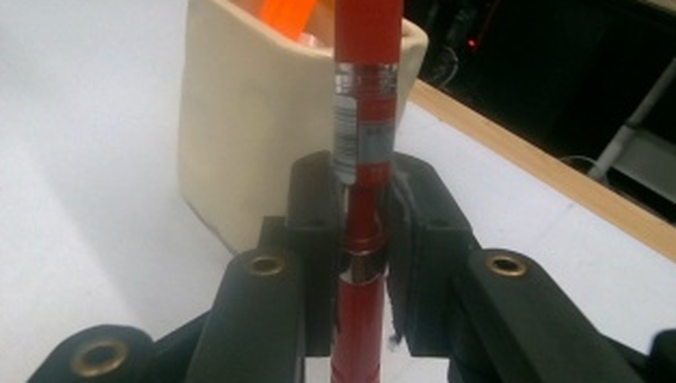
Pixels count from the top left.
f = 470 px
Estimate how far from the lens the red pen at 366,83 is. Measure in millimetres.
about 86 millimetres
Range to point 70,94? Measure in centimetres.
about 28.7 centimetres
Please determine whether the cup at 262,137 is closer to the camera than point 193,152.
yes
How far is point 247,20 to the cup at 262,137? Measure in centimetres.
about 4.1 centimetres
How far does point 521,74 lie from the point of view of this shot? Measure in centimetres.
about 165.9 centimetres
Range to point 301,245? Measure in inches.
about 3.0 inches
